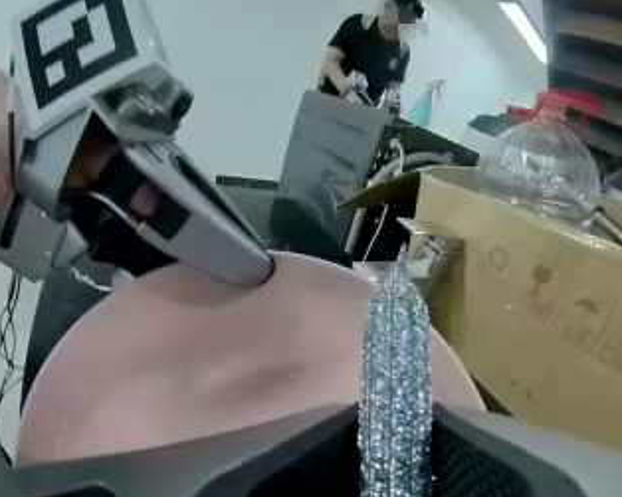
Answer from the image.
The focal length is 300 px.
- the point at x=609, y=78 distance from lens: 1.046 m
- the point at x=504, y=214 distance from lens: 0.303 m
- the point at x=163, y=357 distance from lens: 0.188 m
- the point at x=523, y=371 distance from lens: 0.287 m
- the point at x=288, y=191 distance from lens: 1.150 m
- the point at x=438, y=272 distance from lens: 0.373 m
